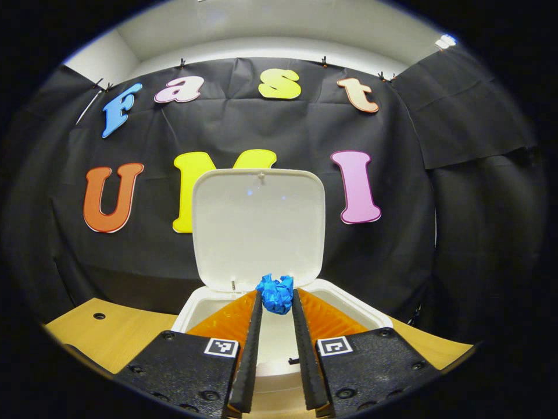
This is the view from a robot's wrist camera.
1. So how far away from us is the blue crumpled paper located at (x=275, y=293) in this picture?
14.0cm
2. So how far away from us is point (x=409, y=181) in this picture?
63.0cm
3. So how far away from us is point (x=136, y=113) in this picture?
48.4cm
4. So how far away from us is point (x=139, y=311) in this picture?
39.6cm
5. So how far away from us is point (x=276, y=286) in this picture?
14.7cm
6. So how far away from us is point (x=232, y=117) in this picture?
57.2cm
